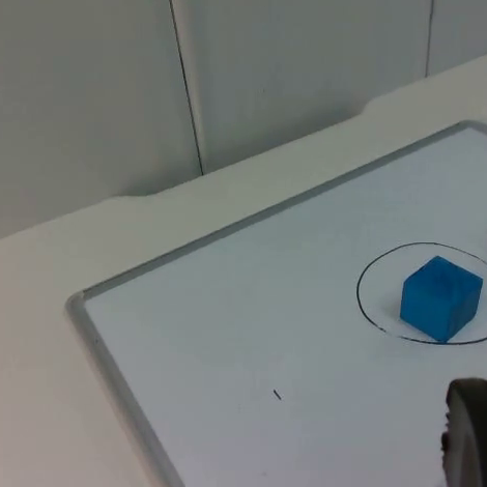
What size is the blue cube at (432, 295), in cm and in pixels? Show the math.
Real size ≈ 7.4 cm
Endpoints: (405, 281), (474, 316)
Size in pixels = √((474 − 405)² + (316 − 281)²) = 77 px
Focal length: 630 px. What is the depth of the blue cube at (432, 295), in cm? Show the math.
Depth = focal length × real size ÷ size in pixels = 630 × 7.4 ÷ 77 = 60.5 cm
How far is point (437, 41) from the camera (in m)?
0.98
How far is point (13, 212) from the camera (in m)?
0.79
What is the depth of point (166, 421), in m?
0.55
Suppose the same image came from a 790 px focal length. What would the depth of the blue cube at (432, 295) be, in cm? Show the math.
Depth = focal length × real size ÷ size in pixels = 790 × 7.4 ÷ 77 = 75.9 cm
